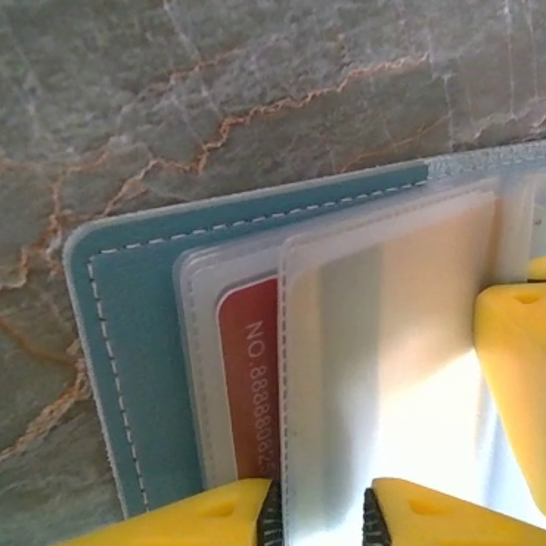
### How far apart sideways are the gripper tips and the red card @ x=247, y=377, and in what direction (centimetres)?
1.1 centimetres left

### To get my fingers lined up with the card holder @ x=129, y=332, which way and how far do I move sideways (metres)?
0.027 metres left

